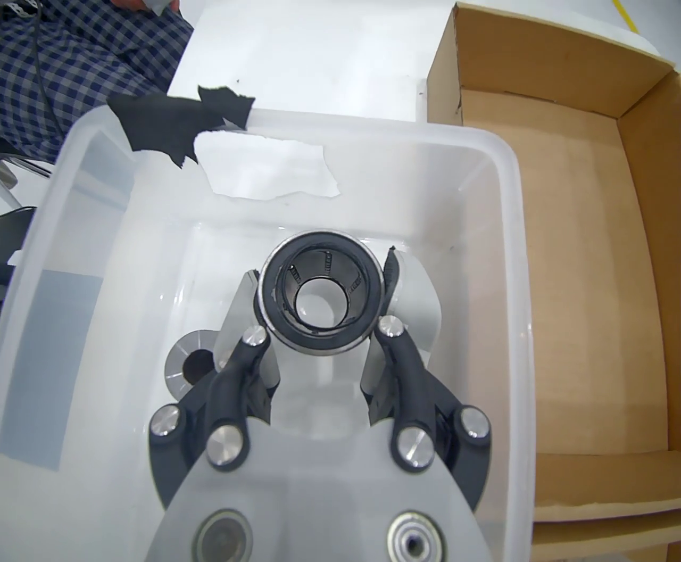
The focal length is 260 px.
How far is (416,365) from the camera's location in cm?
7.8

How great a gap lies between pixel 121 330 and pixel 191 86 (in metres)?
0.24

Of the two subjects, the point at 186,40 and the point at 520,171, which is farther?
the point at 186,40

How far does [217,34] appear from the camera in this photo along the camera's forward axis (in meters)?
0.26

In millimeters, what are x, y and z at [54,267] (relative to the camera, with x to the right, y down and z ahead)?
(-117, -2, 100)

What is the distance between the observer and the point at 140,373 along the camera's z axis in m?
0.17

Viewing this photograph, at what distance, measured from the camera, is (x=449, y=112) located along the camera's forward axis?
0.17m

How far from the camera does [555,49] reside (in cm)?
18.8

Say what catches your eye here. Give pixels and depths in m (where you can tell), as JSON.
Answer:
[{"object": "clear plastic bin", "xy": [514, 223]}, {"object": "black tape", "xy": [171, 123], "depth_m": 0.113}]

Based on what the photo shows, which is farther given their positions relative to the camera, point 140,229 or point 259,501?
point 140,229

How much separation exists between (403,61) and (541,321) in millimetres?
276

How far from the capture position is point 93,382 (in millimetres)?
154

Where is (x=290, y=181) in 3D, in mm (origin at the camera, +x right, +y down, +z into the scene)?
(-24, -51, 146)

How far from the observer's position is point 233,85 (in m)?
0.24

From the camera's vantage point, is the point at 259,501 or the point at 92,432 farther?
the point at 92,432

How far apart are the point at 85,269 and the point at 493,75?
1.117 feet

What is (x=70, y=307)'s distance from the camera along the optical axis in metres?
0.11

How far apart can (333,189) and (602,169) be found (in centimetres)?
26.6
